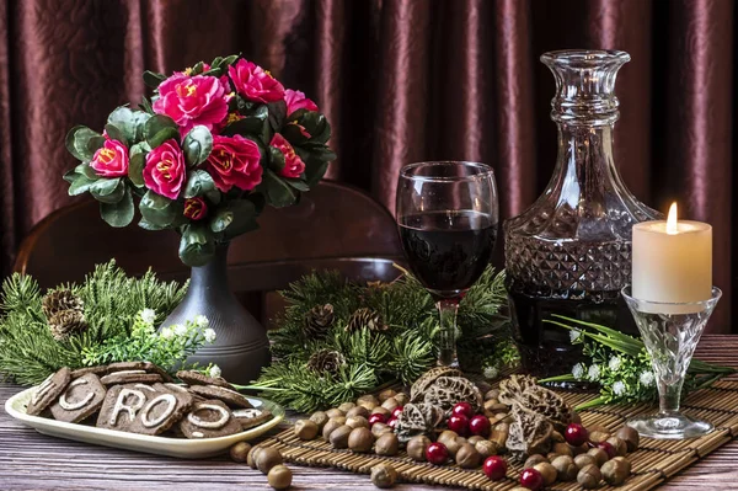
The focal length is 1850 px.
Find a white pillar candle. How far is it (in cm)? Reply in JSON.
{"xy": [672, 260], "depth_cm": 130.1}
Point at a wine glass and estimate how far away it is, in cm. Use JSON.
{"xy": [448, 235], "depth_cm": 141.2}
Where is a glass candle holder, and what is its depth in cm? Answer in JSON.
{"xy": [670, 361], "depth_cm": 133.6}
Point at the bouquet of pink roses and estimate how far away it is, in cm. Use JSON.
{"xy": [202, 154], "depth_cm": 137.5}
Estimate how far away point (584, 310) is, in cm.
144.5
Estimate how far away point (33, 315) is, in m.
1.53
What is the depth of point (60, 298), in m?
1.47
